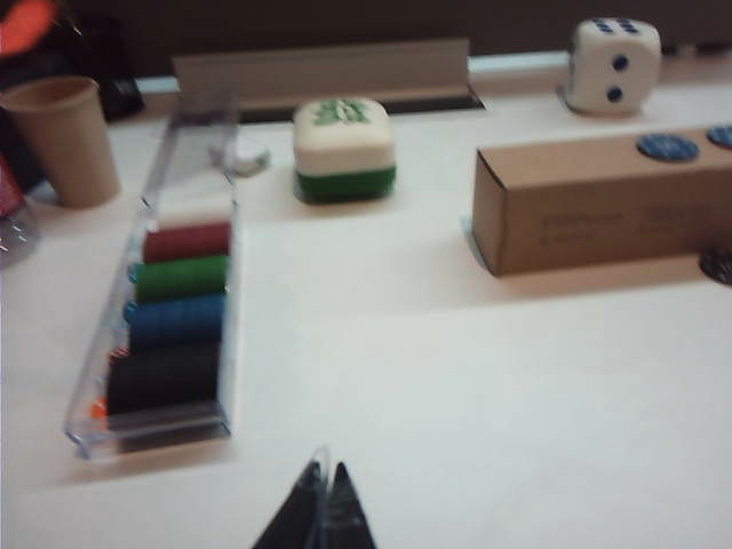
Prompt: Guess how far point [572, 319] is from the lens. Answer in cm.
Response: Its depth is about 32.7 centimetres.

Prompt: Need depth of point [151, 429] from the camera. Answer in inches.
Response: Looks like 10.0 inches.

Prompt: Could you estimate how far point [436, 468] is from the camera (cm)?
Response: That's 25.0 centimetres.

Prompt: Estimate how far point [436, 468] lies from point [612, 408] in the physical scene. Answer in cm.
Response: About 10.0 centimetres apart.

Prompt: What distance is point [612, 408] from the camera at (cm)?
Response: 27.3 centimetres.

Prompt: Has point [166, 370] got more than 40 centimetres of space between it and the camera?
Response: Nope

